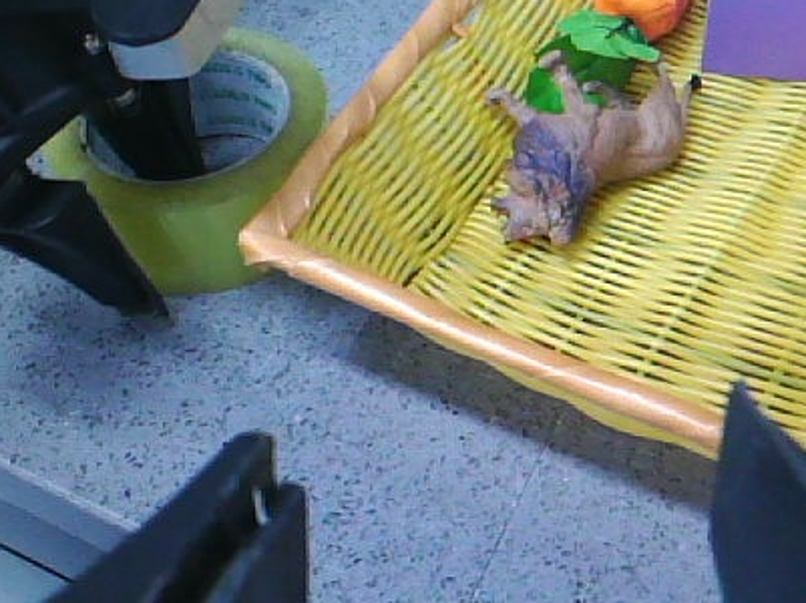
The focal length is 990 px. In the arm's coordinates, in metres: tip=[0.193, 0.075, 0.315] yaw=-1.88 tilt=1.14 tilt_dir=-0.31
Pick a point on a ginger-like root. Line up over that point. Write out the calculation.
Ginger-like root: pixel (585, 147)
Going straight down, the gripper lands: below the picture
Error right in the picture ≈ 0.035 m
Error up in the picture ≈ 0.239 m
Picture right, in the arm's axes = (cos(yaw), sin(yaw)) = (cos(-1.88), sin(-1.88)) = (-0.304, -0.953)
Picture up, in the arm's axes = (-sin(yaw), cos(yaw)) = (0.953, -0.304)
Move = error right × picture right + error up × picture up = 0.035 × (-0.304, -0.953) + 0.239 × (0.953, -0.304) = (0.217, -0.106) m
Target = tip + move = (0.193, 0.075) + (0.217, -0.106) = (0.410, -0.031) m
Length of the move = √(0.217² + (-0.106)²) = 0.242 m
Already lined up (within 0.02 m)? 0.242 ≥ 0.02, so no
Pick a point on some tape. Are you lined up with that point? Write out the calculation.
Tape: pixel (260, 103)
Going straight down, the gripper lands: below the picture
Error right in the picture ≈ -0.103 m
Error up in the picture ≈ 0.284 m
Picture right, in the arm's axes = (cos(yaw), sin(yaw)) = (cos(-1.88), sin(-1.88)) = (-0.304, -0.953)
Picture up, in the arm's axes = (-sin(yaw), cos(yaw)) = (0.953, -0.304)
Move = error right × picture right + error up × picture up = -0.103 × (-0.304, -0.953) + 0.284 × (0.953, -0.304) = (0.302, 0.012) m
Target = tip + move = (0.193, 0.075) + (0.302, 0.012) = (0.495, 0.087) m
Length of the move = √(0.302² + 0.012²) = 0.302 m
Lined up (within 0.02 m)? 0.302 ≥ 0.02, so no
